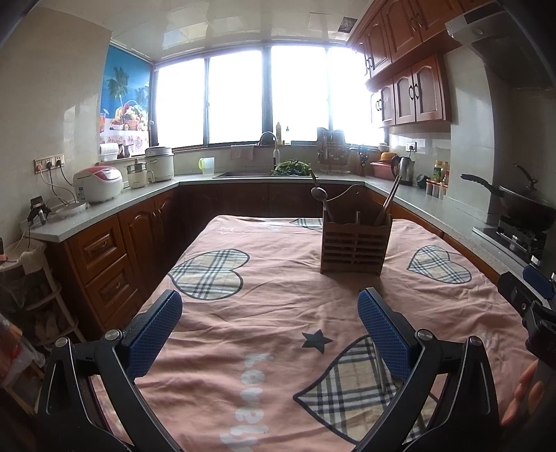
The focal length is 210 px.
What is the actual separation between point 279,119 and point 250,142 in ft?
1.268

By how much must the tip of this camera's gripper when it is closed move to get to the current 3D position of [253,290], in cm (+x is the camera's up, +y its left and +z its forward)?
(-8.0, 2.7, 25.5)

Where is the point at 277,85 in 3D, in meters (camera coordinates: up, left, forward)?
(1.499, -0.100, 1.902)

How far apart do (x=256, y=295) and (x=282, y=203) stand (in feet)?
4.001

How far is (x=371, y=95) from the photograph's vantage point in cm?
160.0

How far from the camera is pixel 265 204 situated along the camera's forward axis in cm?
155.9

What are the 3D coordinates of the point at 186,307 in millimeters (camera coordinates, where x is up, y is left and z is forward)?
(-135, 140, 332)

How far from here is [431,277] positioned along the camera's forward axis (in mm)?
383

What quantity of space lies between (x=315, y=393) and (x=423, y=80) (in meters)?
1.543

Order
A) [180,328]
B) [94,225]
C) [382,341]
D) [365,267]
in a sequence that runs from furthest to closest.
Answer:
[94,225] > [365,267] > [180,328] > [382,341]

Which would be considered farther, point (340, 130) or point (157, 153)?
point (340, 130)

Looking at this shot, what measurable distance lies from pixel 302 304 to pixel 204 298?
0.173 metres

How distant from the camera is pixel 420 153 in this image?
135.6cm

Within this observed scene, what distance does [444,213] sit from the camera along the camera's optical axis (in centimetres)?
68.8

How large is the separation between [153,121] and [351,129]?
2230 millimetres

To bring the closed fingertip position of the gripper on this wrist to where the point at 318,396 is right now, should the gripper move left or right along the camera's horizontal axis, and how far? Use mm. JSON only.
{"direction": "right", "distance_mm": 59}

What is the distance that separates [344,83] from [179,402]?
8.478ft

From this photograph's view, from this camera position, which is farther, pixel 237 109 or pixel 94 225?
pixel 237 109

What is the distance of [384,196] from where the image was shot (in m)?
1.102

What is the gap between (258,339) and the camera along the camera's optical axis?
0.276m

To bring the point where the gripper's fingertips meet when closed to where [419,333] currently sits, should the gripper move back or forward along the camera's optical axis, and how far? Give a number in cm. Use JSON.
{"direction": "back", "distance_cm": 6.9}

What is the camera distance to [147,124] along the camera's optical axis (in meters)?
1.973

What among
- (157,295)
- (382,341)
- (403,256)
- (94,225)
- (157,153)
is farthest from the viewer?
(157,153)

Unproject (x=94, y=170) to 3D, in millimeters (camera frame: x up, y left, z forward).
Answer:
(330, 999, 904)

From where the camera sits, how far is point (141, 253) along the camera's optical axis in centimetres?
111.6

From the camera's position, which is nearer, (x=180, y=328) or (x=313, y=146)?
(x=180, y=328)

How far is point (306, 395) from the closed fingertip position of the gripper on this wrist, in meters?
0.175
